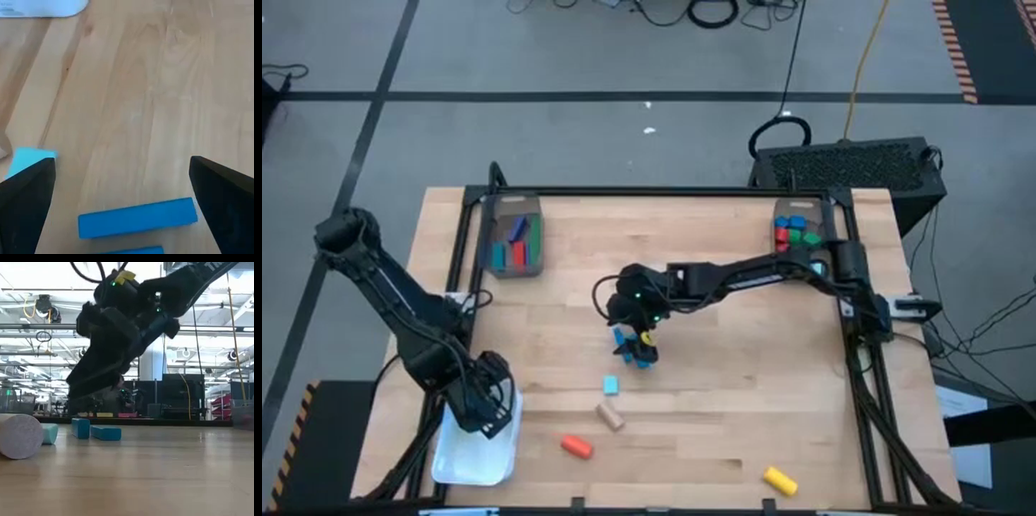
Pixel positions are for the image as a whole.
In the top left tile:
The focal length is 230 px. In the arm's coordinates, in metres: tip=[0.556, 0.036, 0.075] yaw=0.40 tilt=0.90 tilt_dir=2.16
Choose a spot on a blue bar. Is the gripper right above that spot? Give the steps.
Blue bar: pixel (137, 218)
Where the gripper would land: (137, 199)
Gap right in the image ~ 0.001 m
Gap up in the image ~ -0.016 m
Image right, in the arm's axes = (cos(yaw), sin(yaw)) = (cos(0.40), sin(0.40)) = (0.921, 0.389)
Image up, in the arm's axes = (-sin(yaw), cos(yaw)) = (-0.389, 0.921)
Move = gap right * image right + gap up * image up = 0.001 * (0.921, 0.389) + (-0.016) * (-0.389, 0.921) = (0.007, -0.014) m
New position = tip + move = (0.556, 0.036) + (0.007, -0.014) = (0.563, 0.022) m
Distance to move = sqrt(0.007**2 + (-0.014)**2) = 0.016 m
Lined up (within 0.02 m)? 0.016 < 0.02, so yes
